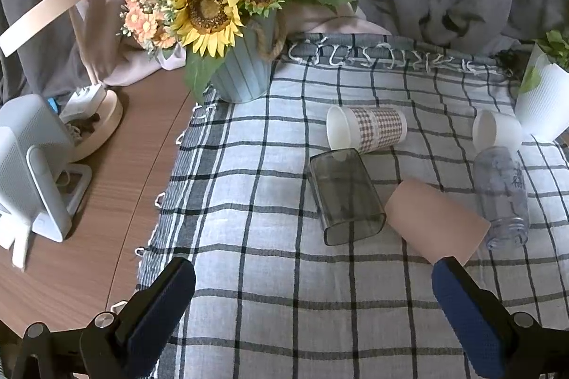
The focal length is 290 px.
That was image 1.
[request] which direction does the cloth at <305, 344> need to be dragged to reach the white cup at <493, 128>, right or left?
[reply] Right
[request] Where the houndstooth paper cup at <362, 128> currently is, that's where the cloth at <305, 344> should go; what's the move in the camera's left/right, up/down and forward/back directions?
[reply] Right: 6.7 cm / up: 22.2 cm / forward: 9.1 cm
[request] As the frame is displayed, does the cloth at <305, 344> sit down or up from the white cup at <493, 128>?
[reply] Down
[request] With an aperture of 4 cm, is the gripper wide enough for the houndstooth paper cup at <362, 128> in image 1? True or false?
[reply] False
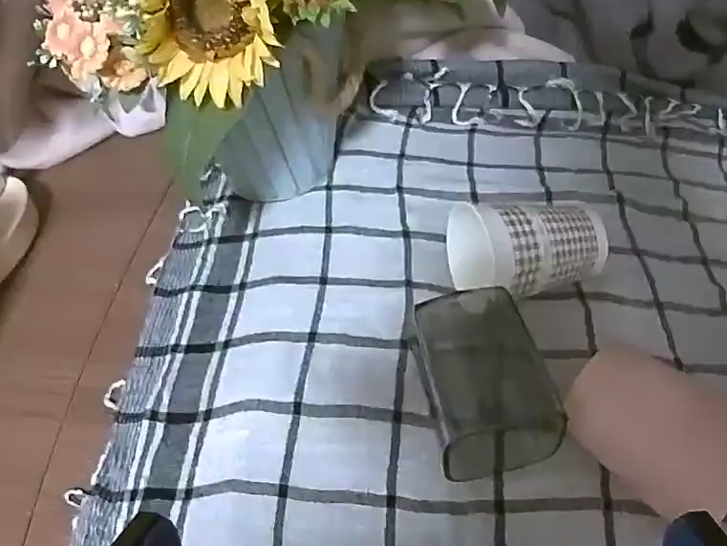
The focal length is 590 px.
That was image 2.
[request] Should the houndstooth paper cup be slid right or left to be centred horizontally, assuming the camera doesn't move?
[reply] Left
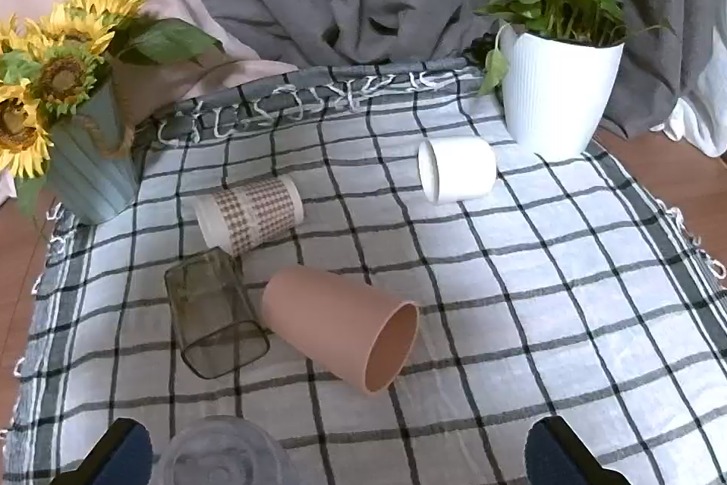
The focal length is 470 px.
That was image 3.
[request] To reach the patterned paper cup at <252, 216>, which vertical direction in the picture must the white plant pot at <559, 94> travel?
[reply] Down
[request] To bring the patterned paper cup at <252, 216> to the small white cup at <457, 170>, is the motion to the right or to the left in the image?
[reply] Right
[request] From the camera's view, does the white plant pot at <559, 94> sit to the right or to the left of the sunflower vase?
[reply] Right
